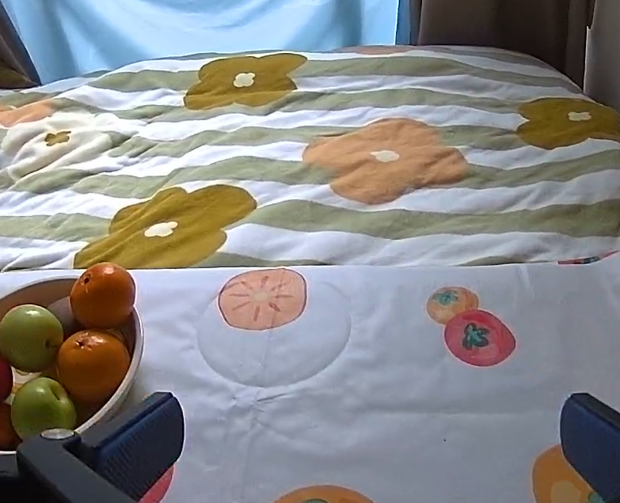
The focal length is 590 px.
camera to the fruit-print cloth near (359, 358) distance pls
A: 47 centimeters
B: 32 centimeters
Answer: A
Which lies at a shorter distance from the camera: the point at (595, 118) or the point at (0, 52)?
A: the point at (0, 52)
B: the point at (595, 118)
Answer: B
I'd like the distance from the camera to the point at (328, 330).
A: 11 centimeters
B: 49 centimeters
C: 30 centimeters
D: 18 centimeters
Answer: B
How far off is the point at (484, 231) from whoever took this picture?
A: 31 centimeters
B: 61 centimeters
C: 86 centimeters
D: 43 centimeters
Answer: C
I'd like the distance from the camera to the point at (96, 217).
A: 99 centimeters
B: 259 centimeters
C: 418 centimeters
D: 160 centimeters
Answer: A
how far away is the point at (8, 244) from the camera in this shot
A: 609 centimeters
B: 177 centimeters
C: 328 centimeters
D: 95 centimeters
Answer: D
Determine whether the point at (114, 216) is located at a distance greater than 200 centimeters from the camera.
A: No
B: Yes
Answer: A
